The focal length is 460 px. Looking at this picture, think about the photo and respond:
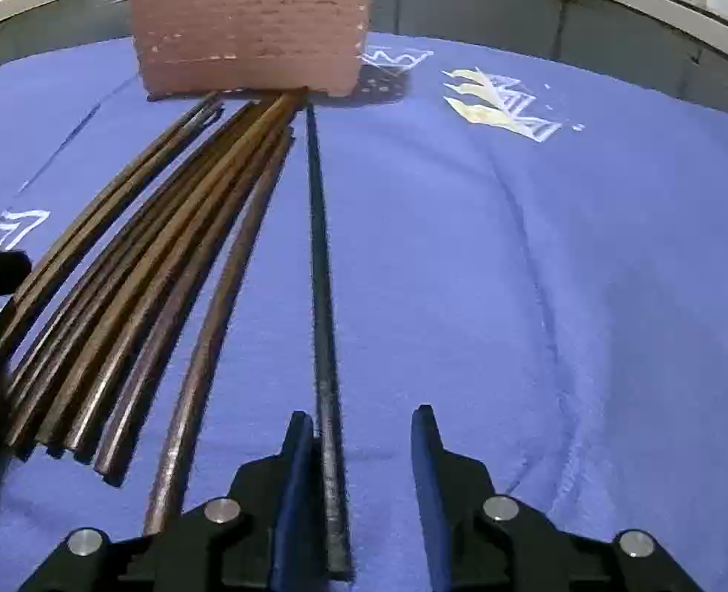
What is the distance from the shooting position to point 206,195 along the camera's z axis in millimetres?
192

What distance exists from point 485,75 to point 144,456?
0.356m

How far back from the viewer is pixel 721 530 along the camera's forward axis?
0.336ft

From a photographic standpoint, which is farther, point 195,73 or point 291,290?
point 195,73

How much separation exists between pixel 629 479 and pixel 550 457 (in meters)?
0.030

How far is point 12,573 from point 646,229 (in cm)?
30.0

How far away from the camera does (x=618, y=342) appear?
0.492 ft

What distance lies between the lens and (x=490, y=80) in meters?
0.324

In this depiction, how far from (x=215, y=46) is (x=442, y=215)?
186 mm

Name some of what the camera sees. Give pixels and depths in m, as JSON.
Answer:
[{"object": "blue printed cloth", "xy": [541, 254], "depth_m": 0.178}, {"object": "single dark chopstick", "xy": [321, 283], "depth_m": 0.163}]

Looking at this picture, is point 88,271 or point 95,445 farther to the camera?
point 88,271

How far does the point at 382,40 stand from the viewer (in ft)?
1.311

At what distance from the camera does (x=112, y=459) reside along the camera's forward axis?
0.369ft

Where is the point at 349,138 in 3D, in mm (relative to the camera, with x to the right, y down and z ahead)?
(-8, -84, 233)

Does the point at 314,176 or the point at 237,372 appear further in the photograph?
the point at 314,176

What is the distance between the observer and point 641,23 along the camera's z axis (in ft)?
1.863

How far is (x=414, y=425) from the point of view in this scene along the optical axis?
0.121 m

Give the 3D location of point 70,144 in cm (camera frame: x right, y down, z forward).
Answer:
(-18.3, -9.7, 23.2)
